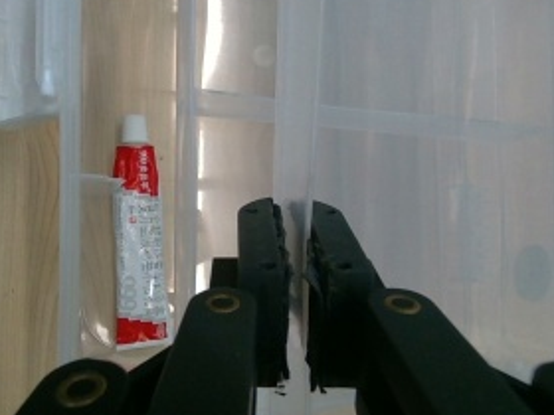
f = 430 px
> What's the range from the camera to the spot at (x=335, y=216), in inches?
Roughly 3.9 inches from the viewpoint.
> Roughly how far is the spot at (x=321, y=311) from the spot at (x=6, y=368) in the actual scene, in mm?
About 220 millimetres, straight-line.
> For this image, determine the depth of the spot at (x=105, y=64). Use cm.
Maybe 24.9 centimetres.
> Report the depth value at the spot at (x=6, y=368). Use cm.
About 22.2 centimetres from the camera.
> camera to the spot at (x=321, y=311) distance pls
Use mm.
About 80 millimetres.
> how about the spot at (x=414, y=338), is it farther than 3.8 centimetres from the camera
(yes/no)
Yes.
